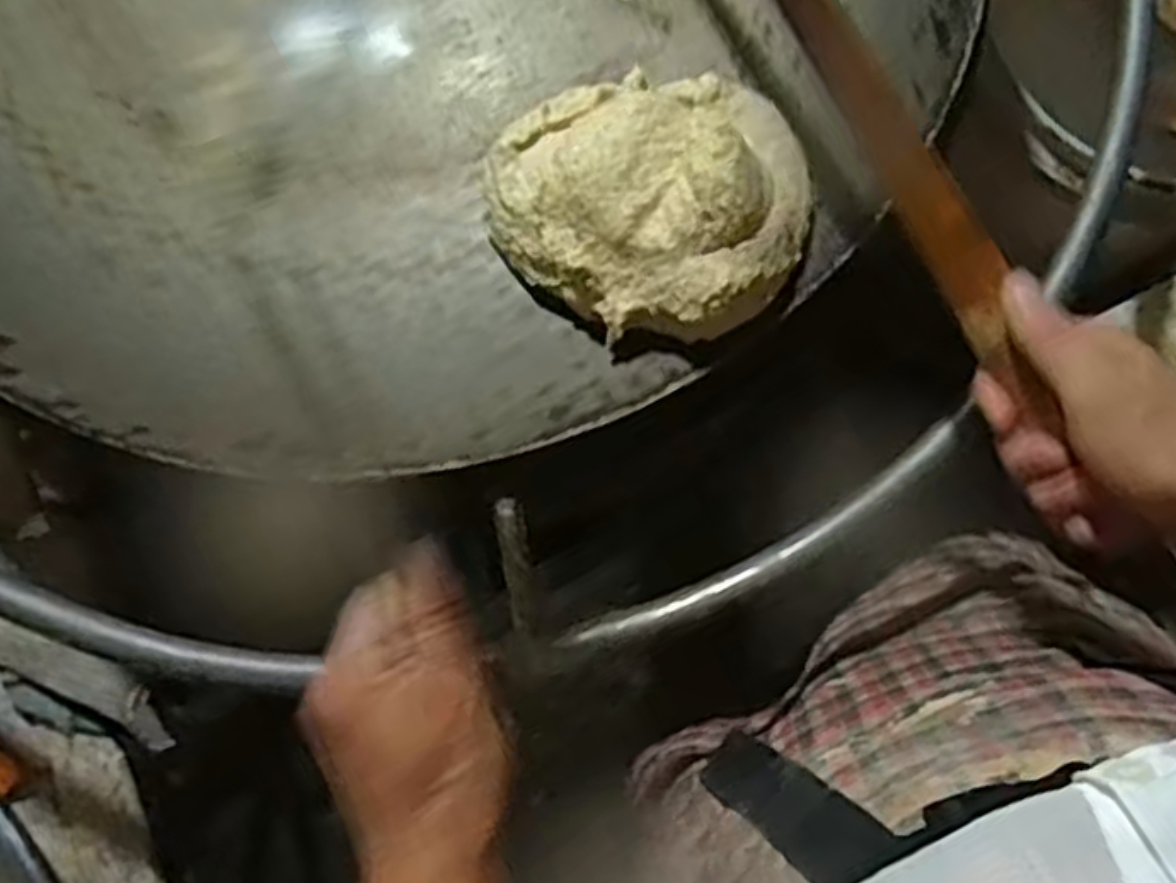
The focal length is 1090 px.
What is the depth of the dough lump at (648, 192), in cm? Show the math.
Edges: (484, 208), (814, 208)
Physical size: about 15.2 cm
Apparent size = 814 - 484 = 330 px
Depth = focal length * physical size / apparent size = 1090 * 15.2 / 330 = 50.2 cm
